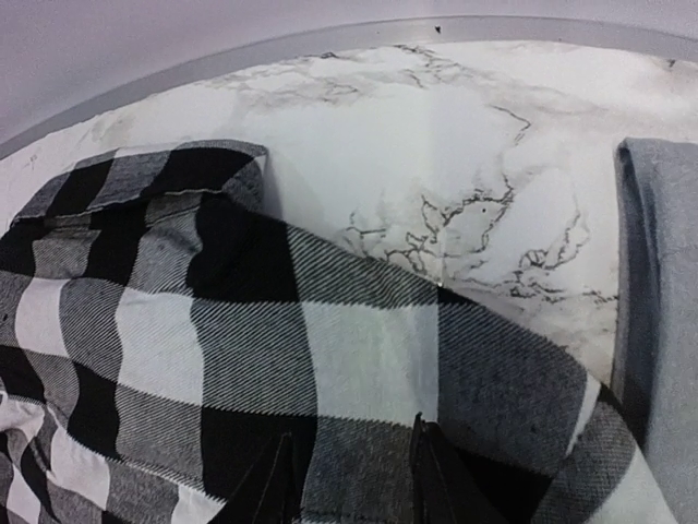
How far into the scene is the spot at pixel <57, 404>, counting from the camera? Maybe 14.4 centimeters.
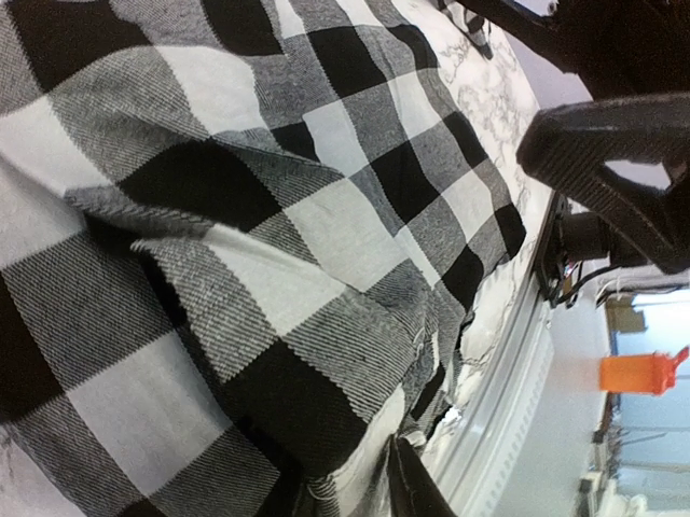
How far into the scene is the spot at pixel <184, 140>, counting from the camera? Maybe 9.3 centimeters.
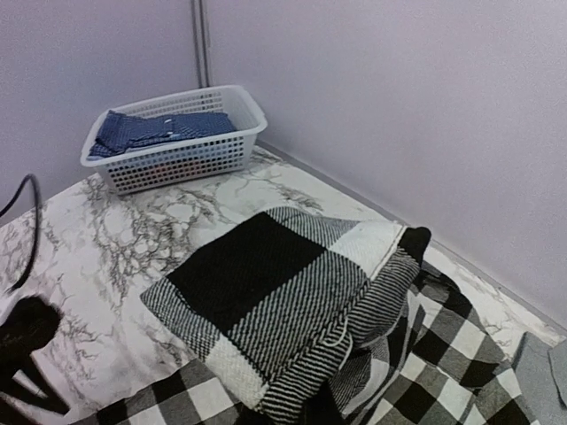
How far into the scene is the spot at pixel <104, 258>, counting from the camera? Maybe 43.3 centimeters.
